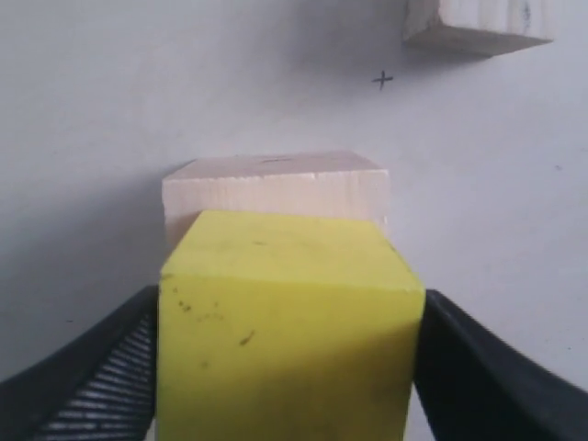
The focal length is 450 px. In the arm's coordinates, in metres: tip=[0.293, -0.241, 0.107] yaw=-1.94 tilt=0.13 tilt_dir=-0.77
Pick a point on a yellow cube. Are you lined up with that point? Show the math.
Yellow cube: at (290, 314)
Spot straight below the gripper: (298, 320)
Error right in the image ≈ -0.003 m
Error up in the image ≈ 0.010 m
Image right, in the arm's axes = (cos(yaw), sin(yaw)) = (cos(-1.94), sin(-1.94)) = (-0.361, -0.933)
Image up, in the arm's axes = (-sin(yaw), cos(yaw)) = (0.933, -0.361)
Move = error right × image right + error up × image up = -0.003 × (-0.361, -0.933) + 0.010 × (0.933, -0.361) = (0.010, -0.001) m
Goal = tip + move = (0.293, -0.241) + (0.010, -0.001) = (0.303, -0.242) m
Length of the move = √(0.010² + (-0.001)²) = 0.010 m
Lined up (within 0.02 m)? 0.010 < 0.02, so yes
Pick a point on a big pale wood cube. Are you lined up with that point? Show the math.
Big pale wood cube: at (332, 184)
Spot straight below the gripper: (298, 320)
Error right in the image ≈ 0.014 m
Error up in the image ≈ 0.027 m
Image right, in the arm's axes = (cos(yaw), sin(yaw)) = (cos(-1.94), sin(-1.94)) = (-0.361, -0.933)
Image up, in the arm's axes = (-sin(yaw), cos(yaw)) = (0.933, -0.361)
Move = error right × image right + error up × image up = 0.014 × (-0.361, -0.933) + 0.027 × (0.933, -0.361) = (0.020, -0.023) m
Goal = tip + move = (0.293, -0.241) + (0.020, -0.023) = (0.313, -0.264) m
Length of the move = √(0.020² + (-0.023)²) = 0.030 m
Lined up (within 0.02 m)? 0.030 ≥ 0.02, so no
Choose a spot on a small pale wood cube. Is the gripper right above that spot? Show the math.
Small pale wood cube: at (489, 28)
Spot straight below the gripper: (298, 320)
Error right in the image ≈ 0.078 m
Error up in the image ≈ 0.083 m
Image right, in the arm's axes = (cos(yaw), sin(yaw)) = (cos(-1.94), sin(-1.94)) = (-0.361, -0.933)
Image up, in the arm's axes = (-sin(yaw), cos(yaw)) = (0.933, -0.361)
Move = error right × image right + error up × image up = 0.078 × (-0.361, -0.933) + 0.083 × (0.933, -0.361) = (0.049, -0.103) m
Goal = tip + move = (0.293, -0.241) + (0.049, -0.103) = (0.342, -0.344) m
Length of the move = √(0.049² + (-0.103)²) = 0.114 m
Lined up (within 0.02 m)? 0.114 ≥ 0.02, so no
